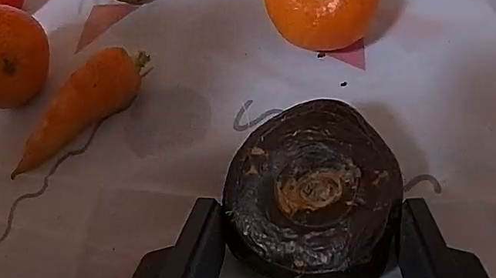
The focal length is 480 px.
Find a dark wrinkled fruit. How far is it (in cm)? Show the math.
Pixel: (312, 183)
Edge pixels: (228, 173), (399, 210)
Size in the image = √((399 − 228)² + (210 − 173)²) = 175 px
True size ≈ 4.2 cm
Distance = focal length × true size / size in the image = 480 × 4.2 / 175 = 11.5 cm
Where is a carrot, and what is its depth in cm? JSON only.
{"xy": [102, 85], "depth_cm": 14.8}
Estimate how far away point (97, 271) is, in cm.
11.9
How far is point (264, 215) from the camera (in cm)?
10.7
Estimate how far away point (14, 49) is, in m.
0.145
